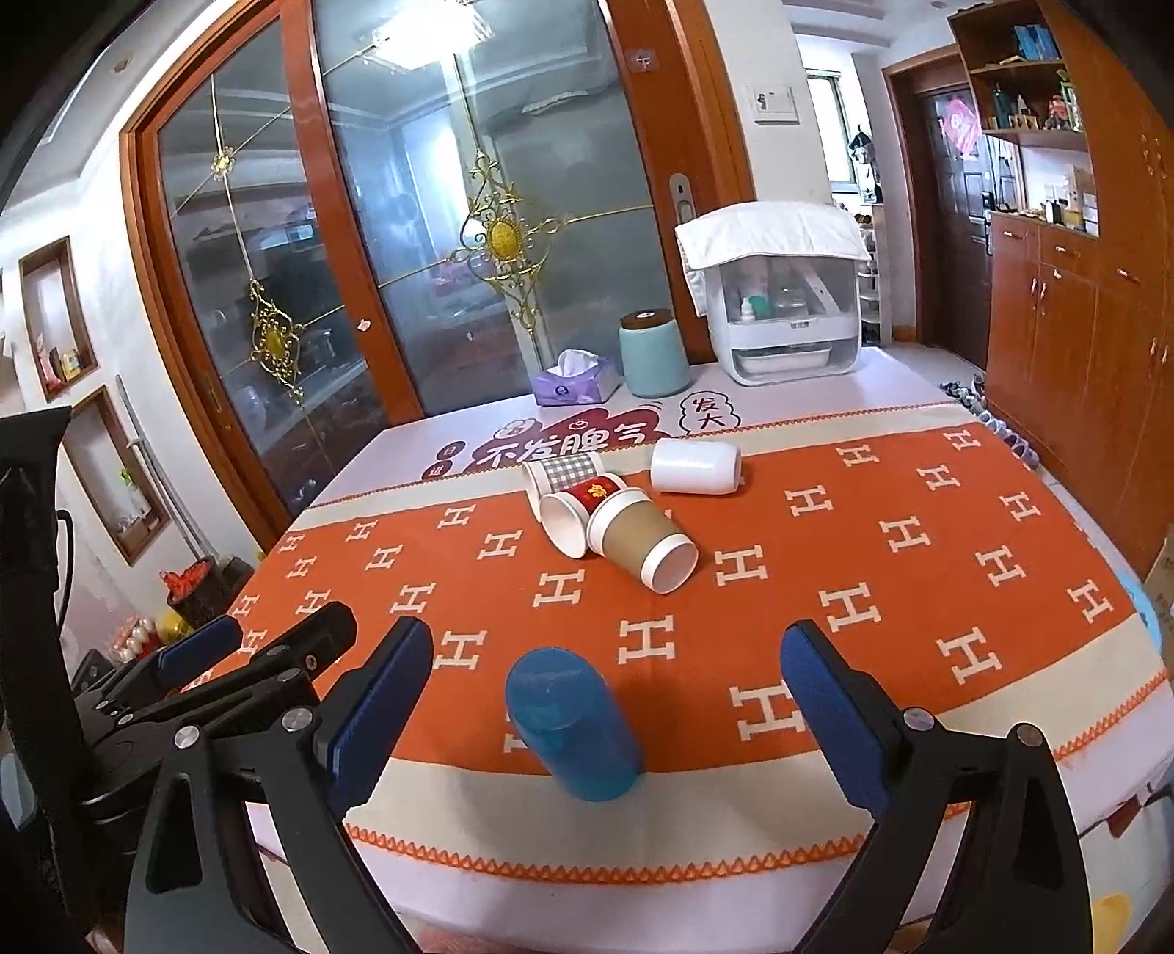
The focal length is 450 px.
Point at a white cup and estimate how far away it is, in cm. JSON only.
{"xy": [682, 465], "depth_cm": 48.6}
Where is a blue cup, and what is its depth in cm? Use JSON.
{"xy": [560, 704], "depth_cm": 21.9}
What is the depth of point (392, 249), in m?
0.775
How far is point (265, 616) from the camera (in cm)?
49.5
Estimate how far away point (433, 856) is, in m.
0.232
